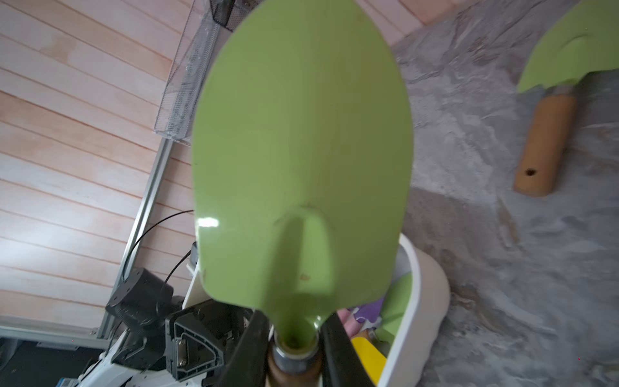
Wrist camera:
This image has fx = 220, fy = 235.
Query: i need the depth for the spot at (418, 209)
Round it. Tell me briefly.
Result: Roughly 0.30 m from the viewpoint.
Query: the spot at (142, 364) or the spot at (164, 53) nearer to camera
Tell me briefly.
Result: That's the spot at (142, 364).
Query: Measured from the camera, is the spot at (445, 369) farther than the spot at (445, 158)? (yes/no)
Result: No.
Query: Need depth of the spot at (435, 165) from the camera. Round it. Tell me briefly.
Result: Roughly 0.29 m from the viewpoint.
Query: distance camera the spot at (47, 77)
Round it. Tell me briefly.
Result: The depth is 0.55 m.
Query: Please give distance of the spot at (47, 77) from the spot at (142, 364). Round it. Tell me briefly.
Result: Approximately 0.69 m.
